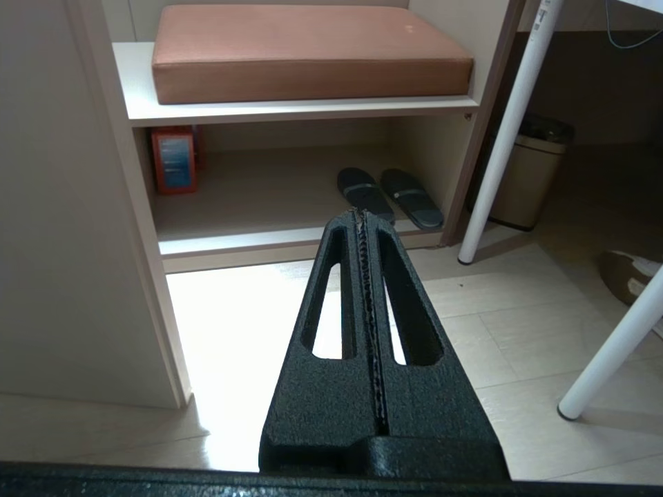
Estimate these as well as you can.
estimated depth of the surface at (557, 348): 103.0 cm.
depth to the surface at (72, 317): 67.9 cm.
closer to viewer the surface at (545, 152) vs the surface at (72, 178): The surface at (72, 178).
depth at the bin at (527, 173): 125.5 cm.
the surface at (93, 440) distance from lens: 79.1 cm.
